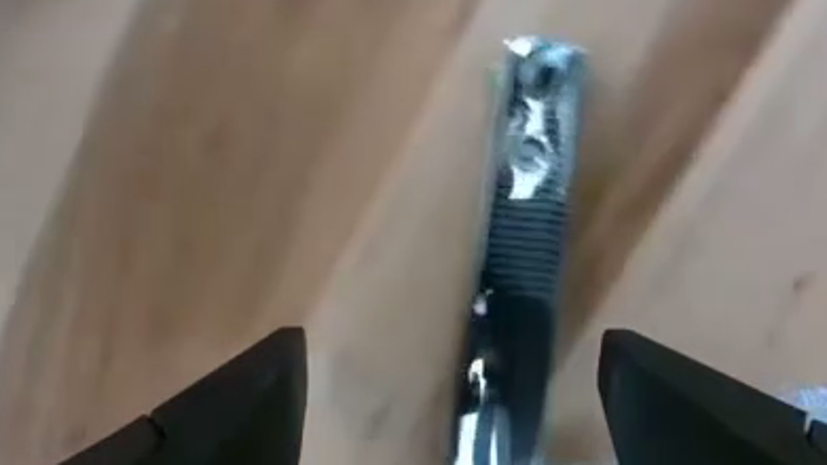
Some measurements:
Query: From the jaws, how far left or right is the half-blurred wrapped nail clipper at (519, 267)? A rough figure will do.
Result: 1 cm to the right.
